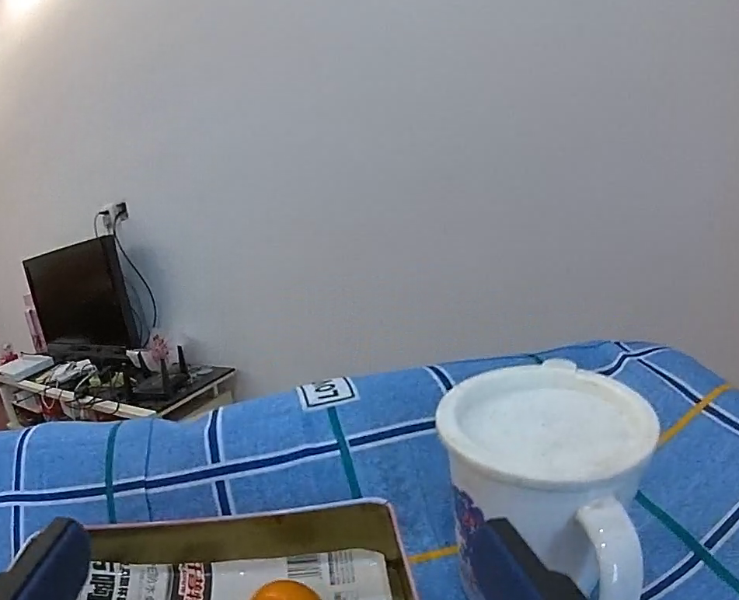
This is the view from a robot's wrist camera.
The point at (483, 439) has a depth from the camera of 17.8 centimeters.
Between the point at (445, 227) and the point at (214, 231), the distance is 75.2 centimeters.
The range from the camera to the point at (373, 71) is 113.2 centimeters.
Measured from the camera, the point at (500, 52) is 98.4 centimeters away.
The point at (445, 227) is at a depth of 115.8 centimeters.
